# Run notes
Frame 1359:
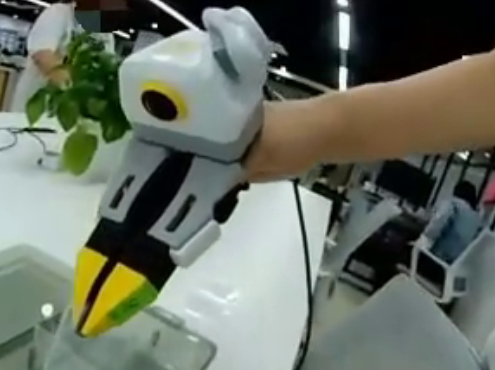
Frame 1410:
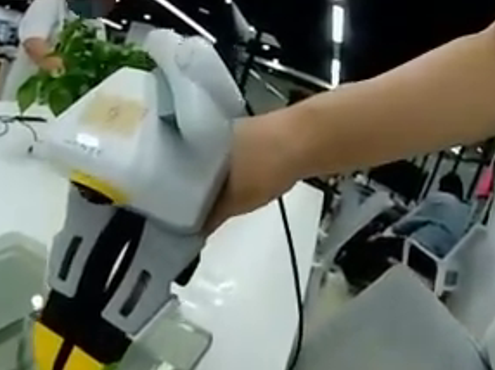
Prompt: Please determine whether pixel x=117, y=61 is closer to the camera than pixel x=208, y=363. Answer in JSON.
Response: {"estimate": false}

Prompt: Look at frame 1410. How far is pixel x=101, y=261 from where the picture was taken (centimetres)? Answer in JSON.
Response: {"estimate_cm": 18.7}

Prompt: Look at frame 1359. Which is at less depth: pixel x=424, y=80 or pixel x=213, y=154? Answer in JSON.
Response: {"estimate": "pixel x=213, y=154"}

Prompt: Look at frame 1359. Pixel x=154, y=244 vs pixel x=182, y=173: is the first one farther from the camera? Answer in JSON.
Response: {"estimate": false}

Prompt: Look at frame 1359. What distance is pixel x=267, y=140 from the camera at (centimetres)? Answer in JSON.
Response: {"estimate_cm": 24.4}

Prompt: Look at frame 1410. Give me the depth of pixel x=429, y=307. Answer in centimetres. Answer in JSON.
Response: {"estimate_cm": 30.4}

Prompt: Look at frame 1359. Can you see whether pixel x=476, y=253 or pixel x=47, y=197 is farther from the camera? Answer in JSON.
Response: {"estimate": "pixel x=476, y=253"}

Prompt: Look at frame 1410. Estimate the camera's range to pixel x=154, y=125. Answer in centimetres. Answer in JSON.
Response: {"estimate_cm": 13.3}

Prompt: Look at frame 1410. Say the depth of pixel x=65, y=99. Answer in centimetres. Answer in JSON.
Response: {"estimate_cm": 63.4}

